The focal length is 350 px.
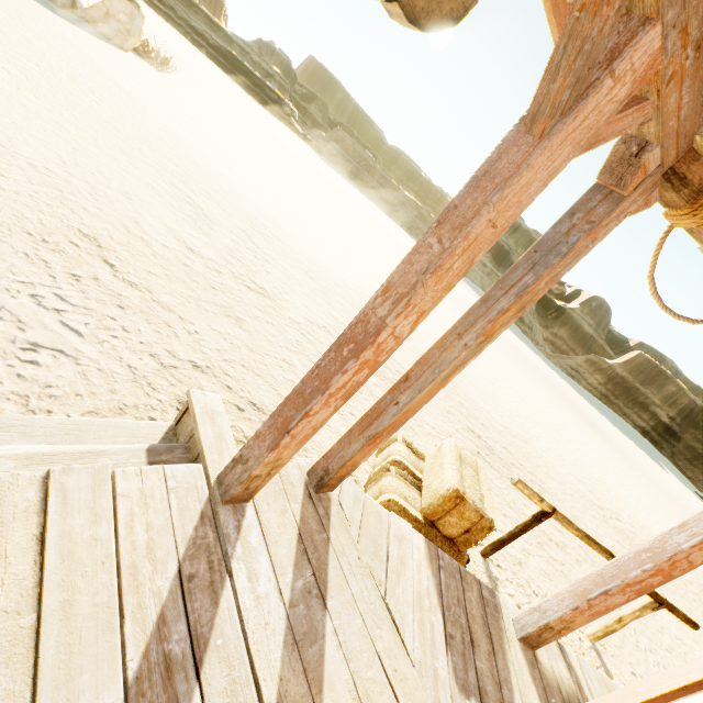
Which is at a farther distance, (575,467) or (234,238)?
(575,467)

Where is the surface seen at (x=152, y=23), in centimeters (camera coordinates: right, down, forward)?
(-2379, -3912, 4194)

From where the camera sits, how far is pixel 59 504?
1474 millimetres

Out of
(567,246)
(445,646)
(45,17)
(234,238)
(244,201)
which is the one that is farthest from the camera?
(45,17)

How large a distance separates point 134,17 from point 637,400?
101 metres

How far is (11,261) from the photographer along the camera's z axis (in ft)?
9.21

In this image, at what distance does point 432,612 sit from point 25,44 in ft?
37.1

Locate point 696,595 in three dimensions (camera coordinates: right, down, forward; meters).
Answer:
(9.34, 6.61, 9.50)

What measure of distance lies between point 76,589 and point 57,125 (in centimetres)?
656

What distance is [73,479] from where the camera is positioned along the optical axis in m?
1.57

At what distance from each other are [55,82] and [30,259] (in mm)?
5987

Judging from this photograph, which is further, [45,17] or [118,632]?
[45,17]

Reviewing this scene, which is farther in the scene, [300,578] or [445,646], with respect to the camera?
[445,646]

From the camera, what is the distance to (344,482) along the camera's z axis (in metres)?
2.77

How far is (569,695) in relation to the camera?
2.67 meters

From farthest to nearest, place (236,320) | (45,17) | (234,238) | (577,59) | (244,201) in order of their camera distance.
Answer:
(45,17)
(244,201)
(234,238)
(236,320)
(577,59)

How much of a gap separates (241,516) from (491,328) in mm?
1753

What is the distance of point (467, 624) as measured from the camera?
2.52 metres

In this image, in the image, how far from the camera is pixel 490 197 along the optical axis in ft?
4.20

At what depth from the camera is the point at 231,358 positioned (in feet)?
12.3

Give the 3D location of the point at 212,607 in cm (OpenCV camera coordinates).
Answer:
(-62, 115, 157)

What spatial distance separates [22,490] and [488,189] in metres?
2.19

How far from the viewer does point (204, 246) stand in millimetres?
5398
